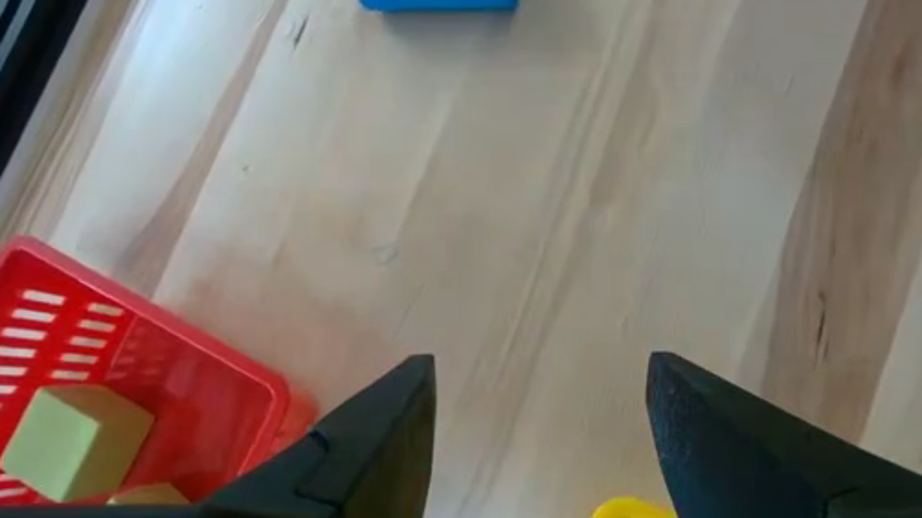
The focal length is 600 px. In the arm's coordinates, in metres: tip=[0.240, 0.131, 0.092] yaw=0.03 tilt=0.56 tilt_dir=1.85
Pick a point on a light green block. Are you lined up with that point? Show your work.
Light green block: pixel (79, 434)
Where the gripper would land: (571, 390)
Gap right in the image ≈ -0.169 m
Gap up in the image ≈ -0.015 m
Image right, in the arm's axes = (cos(yaw), sin(yaw)) = (cos(0.03), sin(0.03)) = (1.000, 0.030)
Image up, in the arm's axes = (-sin(yaw), cos(yaw)) = (-0.030, 1.000)
Move = gap right × image right + gap up × image up = -0.169 × (1.000, 0.030) + (-0.015) × (-0.030, 1.000) = (-0.169, -0.020) m
Target = tip + move = (0.240, 0.131) + (-0.169, -0.020) = (0.071, 0.111) m
Length of the move = √((-0.169)² + (-0.020)²) = 0.170 m
Lined up (within 0.02 m)? 0.170 ≥ 0.02, so no
